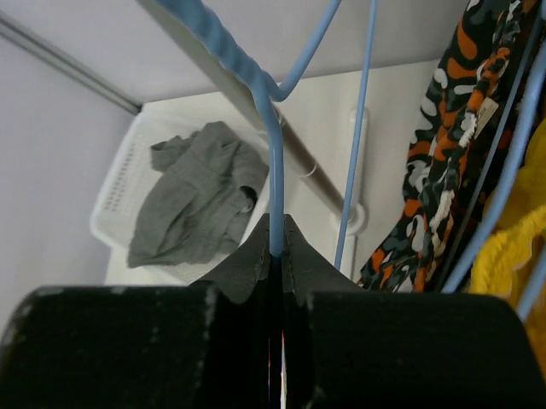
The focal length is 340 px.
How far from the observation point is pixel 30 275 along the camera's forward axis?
62.9cm

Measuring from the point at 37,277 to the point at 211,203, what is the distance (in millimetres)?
411

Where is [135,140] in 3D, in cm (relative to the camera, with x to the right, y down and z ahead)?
(-25.2, -12.5, 61.0)

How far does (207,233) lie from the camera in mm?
504

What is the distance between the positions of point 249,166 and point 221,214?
0.08m

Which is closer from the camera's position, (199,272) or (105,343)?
(105,343)

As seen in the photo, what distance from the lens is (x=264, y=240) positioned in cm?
11.5

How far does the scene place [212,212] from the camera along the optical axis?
1.639 feet

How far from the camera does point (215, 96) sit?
0.62m

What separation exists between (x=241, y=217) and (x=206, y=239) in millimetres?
62

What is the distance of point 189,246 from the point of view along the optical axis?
1.675ft

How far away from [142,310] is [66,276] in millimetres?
782

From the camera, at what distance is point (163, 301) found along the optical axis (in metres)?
0.04

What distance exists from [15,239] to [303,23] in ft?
2.03

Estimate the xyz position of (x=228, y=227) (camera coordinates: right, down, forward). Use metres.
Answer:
(-0.068, 0.029, 0.504)

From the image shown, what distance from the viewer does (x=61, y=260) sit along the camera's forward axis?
0.68 m

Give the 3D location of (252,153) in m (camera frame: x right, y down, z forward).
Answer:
(-0.032, -0.082, 0.503)

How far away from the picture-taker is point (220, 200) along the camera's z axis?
0.50m

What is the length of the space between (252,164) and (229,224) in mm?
95
